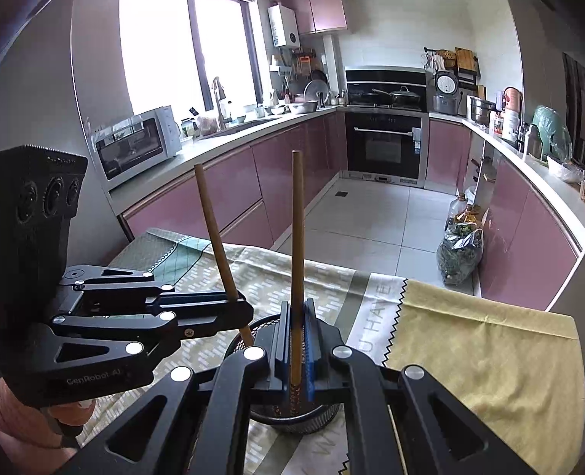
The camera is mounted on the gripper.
Q: Next: the oven at (385, 143) or point (321, 239), which is closer to the camera? Answer in a sentence.
A: Checking the oven at (385, 143) against point (321, 239), the one with less depth is point (321, 239).
Q: Next: point (198, 205) or point (167, 228), which is closer to the camera? Answer in a sentence.
A: Checking point (198, 205) against point (167, 228), the one with less depth is point (167, 228).
Q: Next: point (384, 184) or point (373, 374), which is closer to the camera? Answer in a sentence.
A: Checking point (384, 184) against point (373, 374), the one with less depth is point (373, 374).
Q: Next: point (366, 85) or point (445, 280), which is closer to the camera? Answer in a sentence.
A: Checking point (366, 85) against point (445, 280), the one with less depth is point (445, 280).
Q: Could you tell me how far apart point (445, 280) and the oven at (385, 143) really are? Answer in a sentence.
A: The oven at (385, 143) lies at a distance from point (445, 280) of about 5 feet.
Q: Any idea how far point (198, 205) is from point (321, 239)? Answer in a sentence.
A: The distance from point (198, 205) to point (321, 239) is 3 feet.
